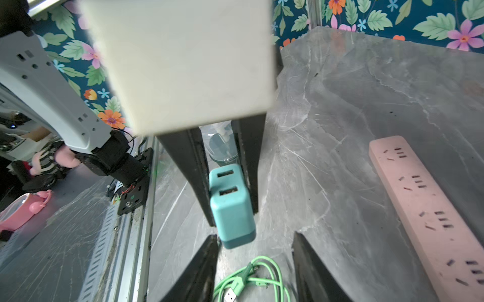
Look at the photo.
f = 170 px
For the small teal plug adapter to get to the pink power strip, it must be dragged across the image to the right.
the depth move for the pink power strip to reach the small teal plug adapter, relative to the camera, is closer
